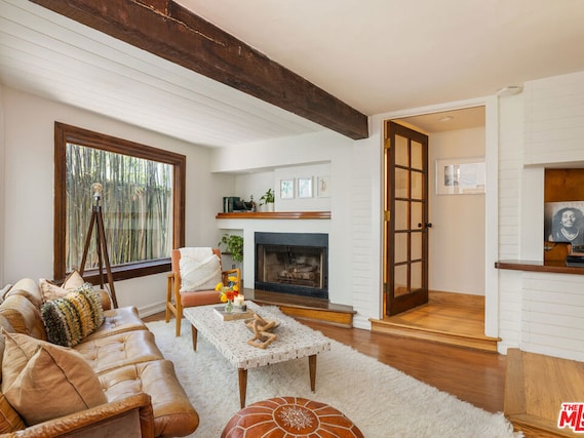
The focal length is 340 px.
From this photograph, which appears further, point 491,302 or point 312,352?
point 491,302

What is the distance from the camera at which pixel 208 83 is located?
276 cm

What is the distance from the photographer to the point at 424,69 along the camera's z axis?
8.56 ft

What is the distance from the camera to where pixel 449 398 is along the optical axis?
2.28 m

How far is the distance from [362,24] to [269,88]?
2.40ft

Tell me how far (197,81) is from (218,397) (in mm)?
2384

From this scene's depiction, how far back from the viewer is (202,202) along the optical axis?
5.11 metres

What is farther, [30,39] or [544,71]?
[544,71]

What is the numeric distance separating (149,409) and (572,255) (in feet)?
10.8

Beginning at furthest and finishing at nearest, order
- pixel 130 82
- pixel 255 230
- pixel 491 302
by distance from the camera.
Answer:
pixel 255 230 > pixel 491 302 > pixel 130 82

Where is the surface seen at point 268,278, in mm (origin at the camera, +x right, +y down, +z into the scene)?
(-351, 865, 4857)

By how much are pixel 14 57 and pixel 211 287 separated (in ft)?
8.50

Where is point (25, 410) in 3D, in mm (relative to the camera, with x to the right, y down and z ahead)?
(-903, 649, 1098)

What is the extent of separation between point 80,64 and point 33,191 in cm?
139

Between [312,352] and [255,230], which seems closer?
[312,352]

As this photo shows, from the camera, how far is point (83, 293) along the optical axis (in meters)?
2.33

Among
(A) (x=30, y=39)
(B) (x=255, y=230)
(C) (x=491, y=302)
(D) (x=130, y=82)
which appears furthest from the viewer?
(B) (x=255, y=230)

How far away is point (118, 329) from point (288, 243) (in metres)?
2.57

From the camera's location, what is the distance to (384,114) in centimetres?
372

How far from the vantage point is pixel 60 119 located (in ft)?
10.5

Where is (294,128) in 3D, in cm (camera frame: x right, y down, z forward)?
(2, -111, 413)

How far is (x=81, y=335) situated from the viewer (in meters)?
2.17

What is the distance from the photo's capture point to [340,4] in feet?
5.90
